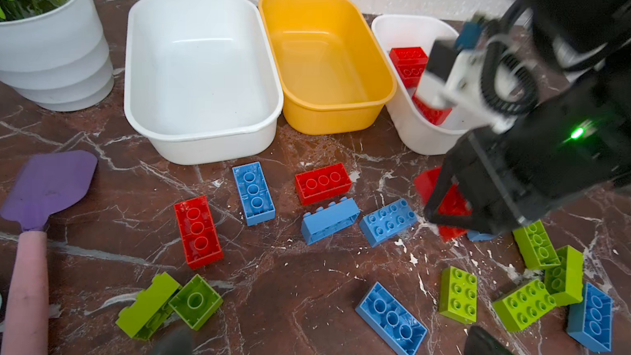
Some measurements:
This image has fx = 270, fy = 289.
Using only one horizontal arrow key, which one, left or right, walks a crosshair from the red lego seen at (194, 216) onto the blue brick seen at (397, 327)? Right.
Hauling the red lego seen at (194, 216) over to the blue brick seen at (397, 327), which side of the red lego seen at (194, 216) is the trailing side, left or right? Left.
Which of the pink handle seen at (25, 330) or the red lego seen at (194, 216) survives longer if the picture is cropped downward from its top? The pink handle.
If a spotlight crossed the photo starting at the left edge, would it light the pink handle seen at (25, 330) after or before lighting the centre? Before.
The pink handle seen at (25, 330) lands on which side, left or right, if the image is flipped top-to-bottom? Left.
